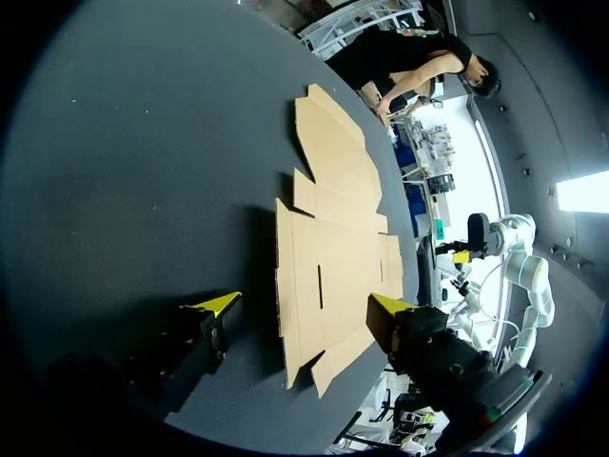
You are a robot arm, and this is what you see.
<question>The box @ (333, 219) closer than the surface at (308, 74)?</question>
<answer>yes</answer>
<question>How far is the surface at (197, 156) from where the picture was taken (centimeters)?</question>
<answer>It's roughly 11.4 cm from the lens.</answer>
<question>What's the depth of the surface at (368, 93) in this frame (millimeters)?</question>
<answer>I'd say 1064 mm.</answer>
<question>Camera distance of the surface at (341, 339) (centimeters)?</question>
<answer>About 19.9 cm from the camera.</answer>
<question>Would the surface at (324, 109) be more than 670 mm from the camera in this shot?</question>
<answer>no</answer>
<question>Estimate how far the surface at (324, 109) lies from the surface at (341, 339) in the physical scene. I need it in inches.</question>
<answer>Around 12.5 in, point to point.</answer>
